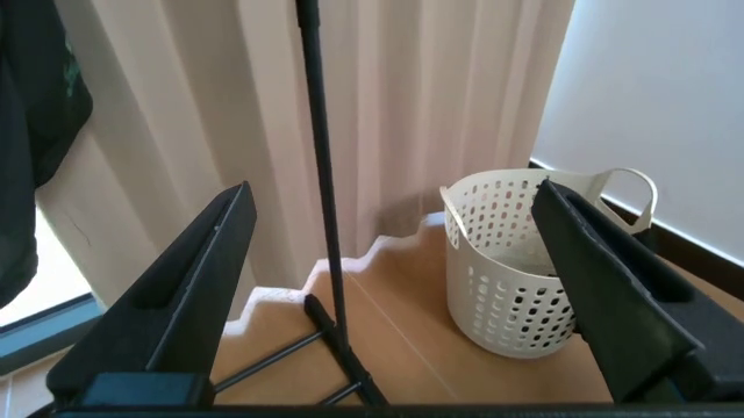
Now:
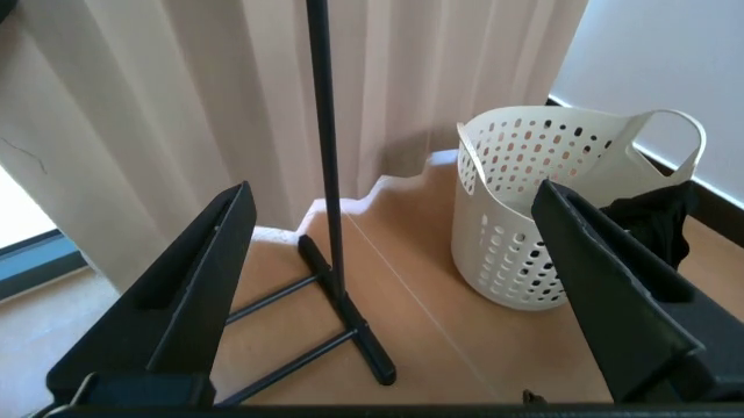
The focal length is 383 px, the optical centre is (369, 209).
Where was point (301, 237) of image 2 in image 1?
[307, 296]
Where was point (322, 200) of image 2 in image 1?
[325, 259]
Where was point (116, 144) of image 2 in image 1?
[147, 215]
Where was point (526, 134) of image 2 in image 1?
[506, 193]
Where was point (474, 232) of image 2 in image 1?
[464, 283]
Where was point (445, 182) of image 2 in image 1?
[438, 241]
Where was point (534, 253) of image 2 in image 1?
[518, 299]
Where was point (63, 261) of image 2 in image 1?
[85, 325]
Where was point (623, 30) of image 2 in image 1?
[585, 102]
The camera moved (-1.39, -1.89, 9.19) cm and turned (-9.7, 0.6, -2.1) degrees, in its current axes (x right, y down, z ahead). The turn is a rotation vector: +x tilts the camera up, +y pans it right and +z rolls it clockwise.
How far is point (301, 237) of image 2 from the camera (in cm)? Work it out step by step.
Match in image 1: (307, 296)
Lens distortion: small
Corrected for the turn = (307, 296) rotated by (9.7, -0.6, 2.1) degrees = (302, 228)
Parallax in y = 228 − 237 = -9 px, too small to triangulate
Depth by eye ≈ 95.8 cm
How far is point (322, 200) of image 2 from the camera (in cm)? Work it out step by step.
Match in image 1: (325, 259)
Lens distortion: small
Corrected for the turn = (325, 259) rotated by (9.7, -0.6, 2.1) degrees = (321, 192)
Parallax in y = 192 − 200 = -8 px, too small to triangulate
Depth by eye ≈ 106.5 cm
